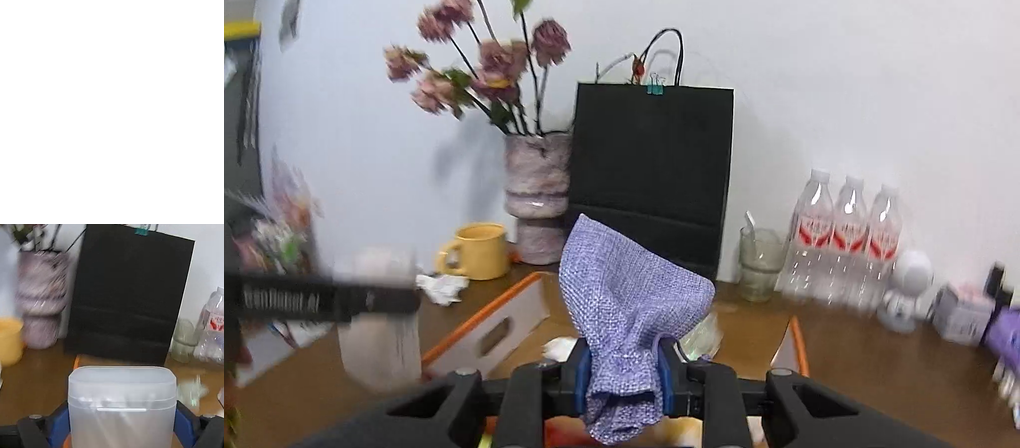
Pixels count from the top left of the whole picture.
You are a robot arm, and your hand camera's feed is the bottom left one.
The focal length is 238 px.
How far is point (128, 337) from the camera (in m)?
0.578
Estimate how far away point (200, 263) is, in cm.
62.1
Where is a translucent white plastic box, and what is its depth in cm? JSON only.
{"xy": [121, 414], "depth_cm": 12.8}
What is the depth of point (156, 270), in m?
0.518
